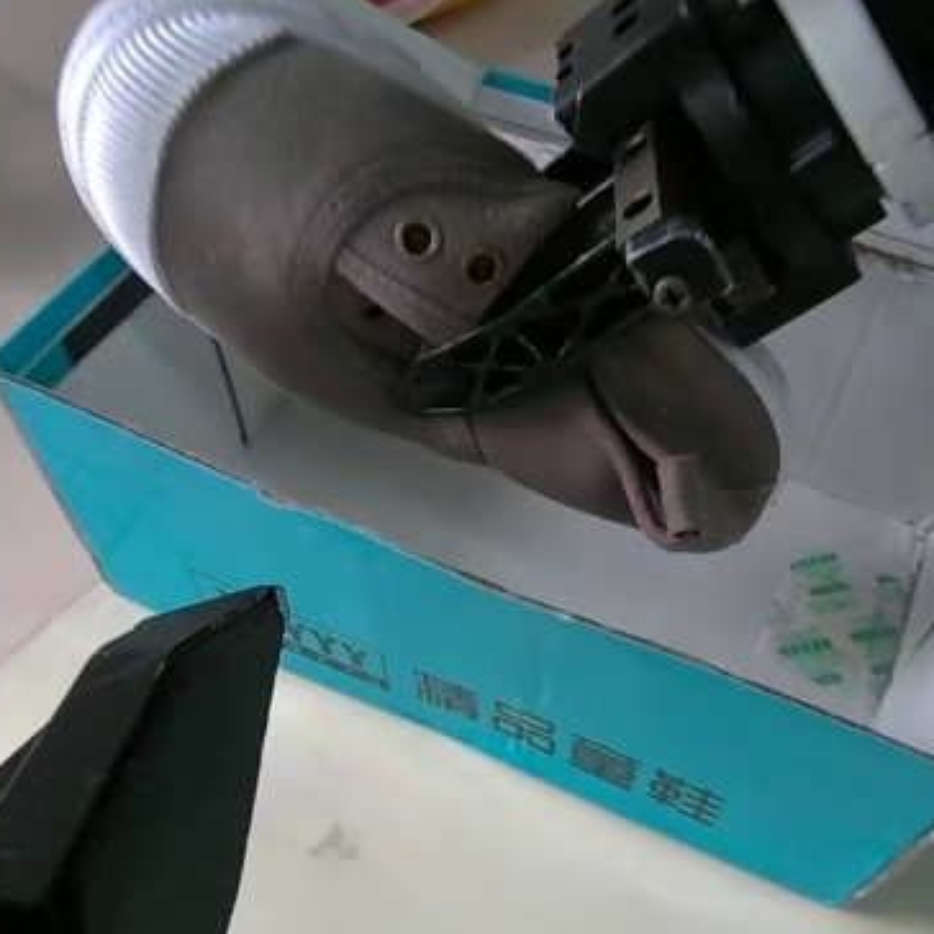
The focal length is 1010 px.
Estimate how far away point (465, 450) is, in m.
0.202
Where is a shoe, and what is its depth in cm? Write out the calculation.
Pixel: (268, 160)
Edge pixels: (86, 24), (744, 532)
Size in the image = sqrt((744 - 86)**2 + (532 - 24)**2) = 831 px
Real size ~ 14.9 cm
Depth = focal length * real size / size in the image = 1010 * 14.9 / 831 = 18.1 cm
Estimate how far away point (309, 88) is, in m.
0.165
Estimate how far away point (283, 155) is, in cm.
16.6
